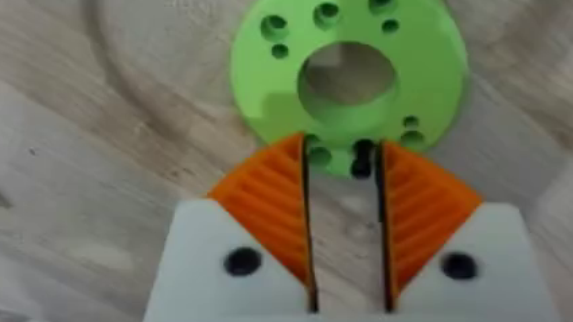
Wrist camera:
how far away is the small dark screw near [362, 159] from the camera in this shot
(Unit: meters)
approximately 0.191 meters
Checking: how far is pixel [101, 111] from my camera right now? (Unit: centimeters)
approximately 22.6 centimeters
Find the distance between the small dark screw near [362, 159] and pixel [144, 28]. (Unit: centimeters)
approximately 10.0 centimeters
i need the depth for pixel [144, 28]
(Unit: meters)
approximately 0.198 meters
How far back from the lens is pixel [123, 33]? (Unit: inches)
approximately 7.9 inches
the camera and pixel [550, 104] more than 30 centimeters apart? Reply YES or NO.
NO
